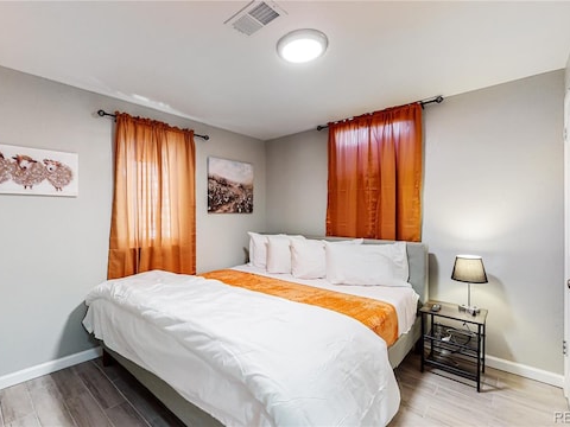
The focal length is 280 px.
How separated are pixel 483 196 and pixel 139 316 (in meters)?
3.03

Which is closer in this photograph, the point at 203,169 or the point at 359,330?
the point at 359,330

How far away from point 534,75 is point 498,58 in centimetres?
54

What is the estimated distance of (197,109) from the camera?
3.00 meters

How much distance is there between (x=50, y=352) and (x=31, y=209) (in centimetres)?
123

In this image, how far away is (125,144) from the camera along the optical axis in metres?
2.62

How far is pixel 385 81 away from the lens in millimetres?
2565

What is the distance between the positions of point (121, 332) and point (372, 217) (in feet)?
8.75

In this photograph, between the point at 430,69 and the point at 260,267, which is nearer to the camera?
the point at 430,69

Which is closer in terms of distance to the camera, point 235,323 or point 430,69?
point 235,323

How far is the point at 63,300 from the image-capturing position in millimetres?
2264

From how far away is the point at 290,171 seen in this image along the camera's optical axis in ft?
13.4

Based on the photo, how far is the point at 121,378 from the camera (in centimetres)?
217

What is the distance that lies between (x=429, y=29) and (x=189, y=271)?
3001 mm

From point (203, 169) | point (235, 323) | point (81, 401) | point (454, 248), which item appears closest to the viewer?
point (235, 323)

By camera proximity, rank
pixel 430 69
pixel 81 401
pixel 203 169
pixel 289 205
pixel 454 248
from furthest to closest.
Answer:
pixel 289 205 → pixel 203 169 → pixel 454 248 → pixel 430 69 → pixel 81 401

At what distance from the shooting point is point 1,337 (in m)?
1.94

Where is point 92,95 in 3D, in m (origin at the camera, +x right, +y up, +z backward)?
(-1.81, 1.10, -2.44)

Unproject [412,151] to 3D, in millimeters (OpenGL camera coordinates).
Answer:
(1257, 630, -3063)

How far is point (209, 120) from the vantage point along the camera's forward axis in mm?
3356

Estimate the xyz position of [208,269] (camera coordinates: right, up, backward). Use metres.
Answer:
(-0.99, -0.72, -3.52)

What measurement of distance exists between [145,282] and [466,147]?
313cm

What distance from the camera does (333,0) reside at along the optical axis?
61.4 inches
